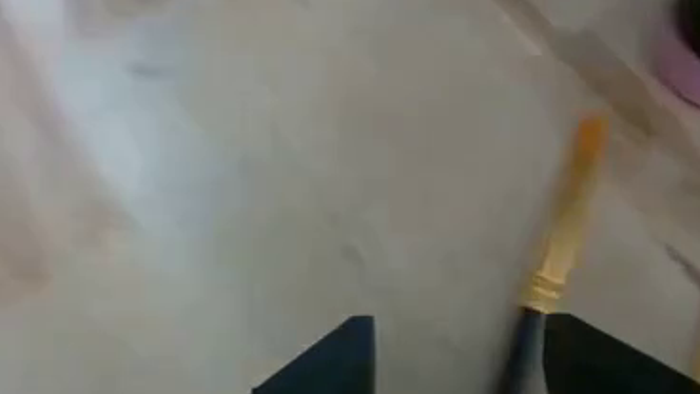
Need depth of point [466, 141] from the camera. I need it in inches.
approximately 5.3in

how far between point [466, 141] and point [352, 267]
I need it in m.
approximately 0.037m

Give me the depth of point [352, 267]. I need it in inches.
approximately 5.0in

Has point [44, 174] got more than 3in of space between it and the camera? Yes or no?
yes

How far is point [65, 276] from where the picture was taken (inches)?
approximately 5.2in

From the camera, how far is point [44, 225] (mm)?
approximately 136mm

